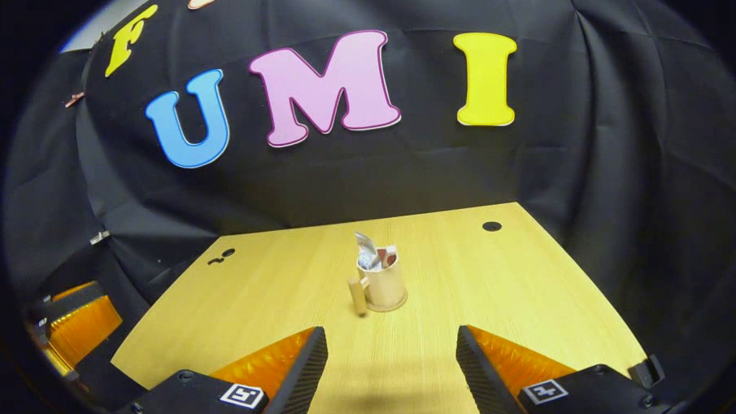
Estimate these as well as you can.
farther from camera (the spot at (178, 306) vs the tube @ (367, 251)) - the spot at (178, 306)
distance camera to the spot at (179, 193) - 765 mm
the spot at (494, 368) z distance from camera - 84 mm
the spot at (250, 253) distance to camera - 779 mm
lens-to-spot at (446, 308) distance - 420 mm
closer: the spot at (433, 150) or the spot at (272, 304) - the spot at (272, 304)
